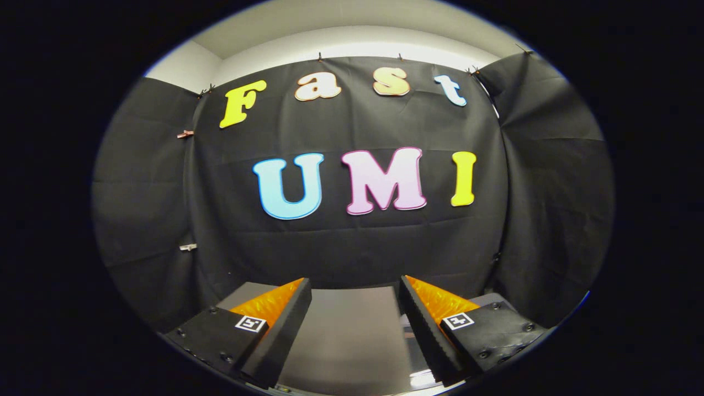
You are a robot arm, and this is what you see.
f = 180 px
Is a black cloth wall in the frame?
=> yes
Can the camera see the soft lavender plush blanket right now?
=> no
